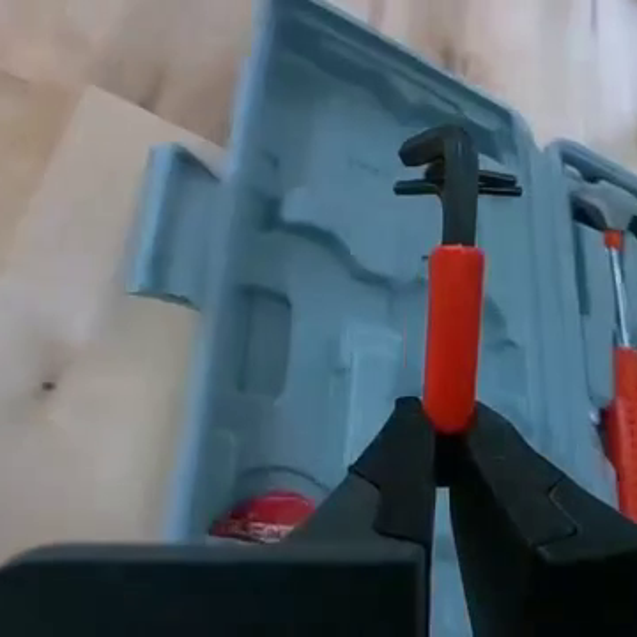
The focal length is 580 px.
the on-screen vertical direction for getting the red handle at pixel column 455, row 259 to the red hex-key holder at pixel column 439, row 149 is up
To be horizontally centred in the photo, the red handle would need to move left.
